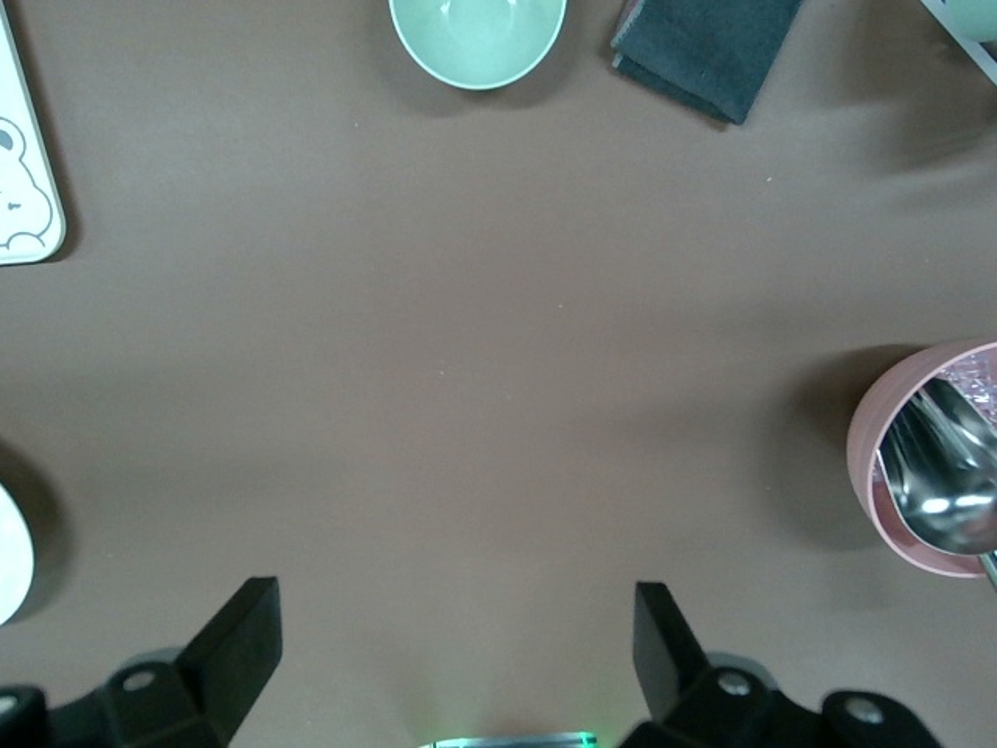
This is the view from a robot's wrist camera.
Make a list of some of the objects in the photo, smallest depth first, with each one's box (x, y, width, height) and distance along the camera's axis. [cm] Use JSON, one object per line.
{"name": "mint green bowl", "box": [389, 0, 178, 90], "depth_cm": 45.0}
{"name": "dark teal cloth", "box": [612, 0, 190, 125], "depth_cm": 45.2}
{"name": "white bear print tray", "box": [0, 5, 64, 260], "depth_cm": 48.3}
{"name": "pink cup", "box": [847, 338, 150, 240], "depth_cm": 48.4}
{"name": "metal spoon", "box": [879, 379, 118, 208], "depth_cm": 48.9}
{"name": "white round object", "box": [0, 485, 34, 140], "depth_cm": 54.1}

